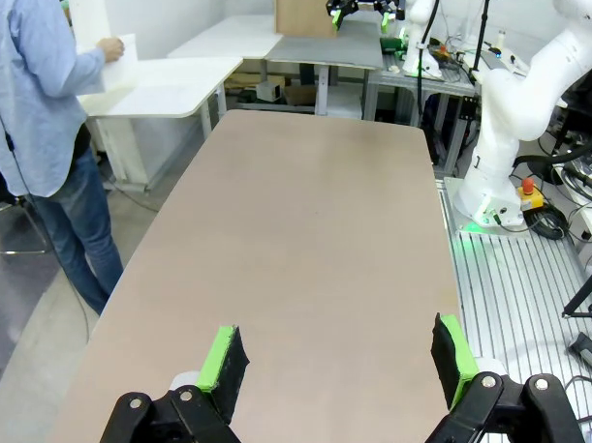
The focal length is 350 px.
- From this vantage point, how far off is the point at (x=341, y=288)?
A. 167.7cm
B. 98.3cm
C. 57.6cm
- C
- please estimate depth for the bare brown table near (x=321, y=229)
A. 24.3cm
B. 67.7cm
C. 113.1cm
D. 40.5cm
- B
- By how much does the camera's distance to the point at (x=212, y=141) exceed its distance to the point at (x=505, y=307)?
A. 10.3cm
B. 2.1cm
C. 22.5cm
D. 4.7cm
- C
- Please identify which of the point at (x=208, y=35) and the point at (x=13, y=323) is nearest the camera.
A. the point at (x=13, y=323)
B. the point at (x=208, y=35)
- A
